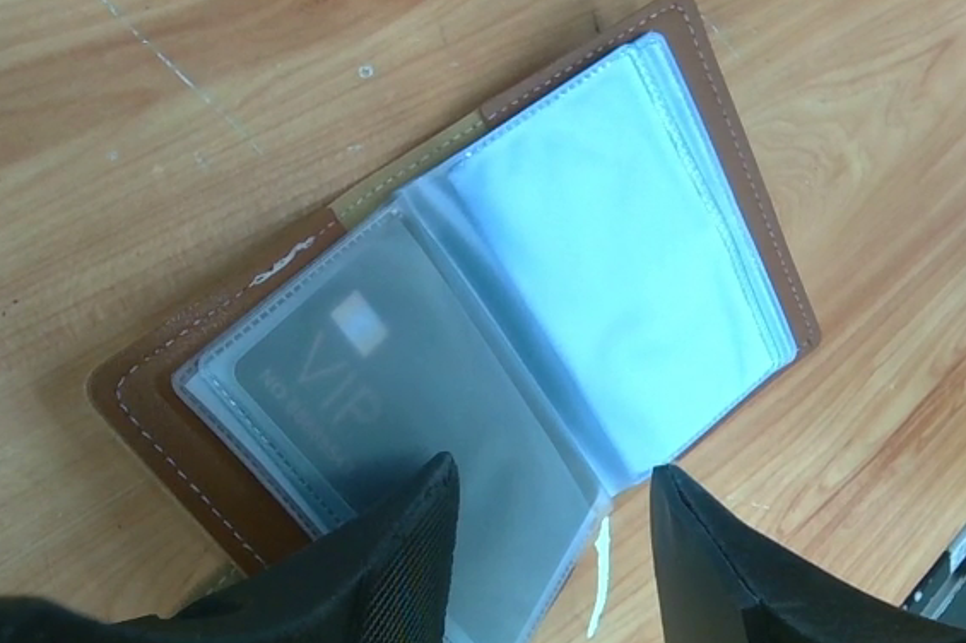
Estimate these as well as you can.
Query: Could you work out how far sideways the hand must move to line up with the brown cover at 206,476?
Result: Just about 5.9 centimetres left.
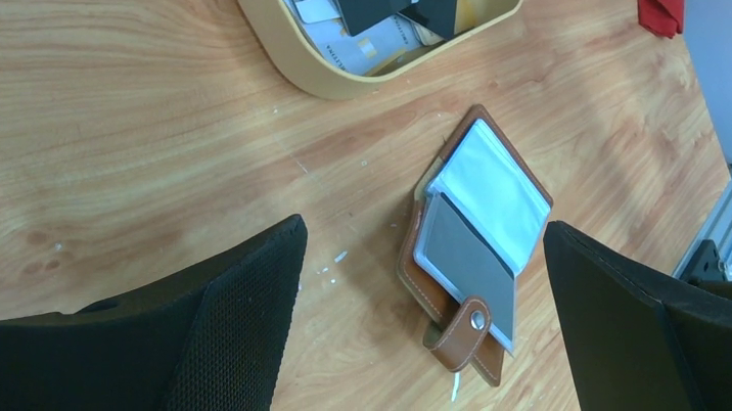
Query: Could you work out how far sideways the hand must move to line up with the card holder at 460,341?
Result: Just about 1.7 centimetres right.
